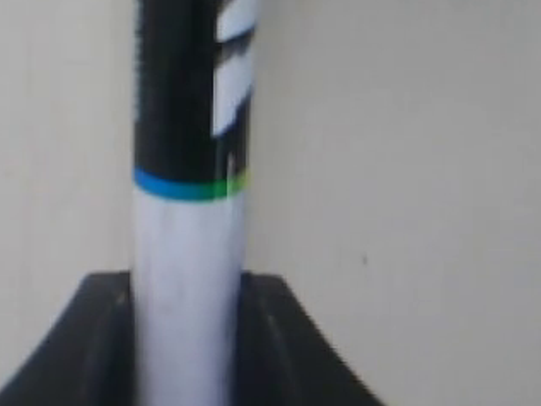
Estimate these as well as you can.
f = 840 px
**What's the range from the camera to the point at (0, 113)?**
Estimated at 4.8 inches.

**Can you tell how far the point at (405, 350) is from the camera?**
That's 6.1 inches.

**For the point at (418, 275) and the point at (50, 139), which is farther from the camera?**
The point at (418, 275) is more distant.

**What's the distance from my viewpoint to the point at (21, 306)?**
Roughly 5.5 inches from the viewpoint.

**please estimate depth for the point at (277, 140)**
Maybe 5.1 inches.

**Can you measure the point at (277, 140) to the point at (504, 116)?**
It's about 1.4 inches.

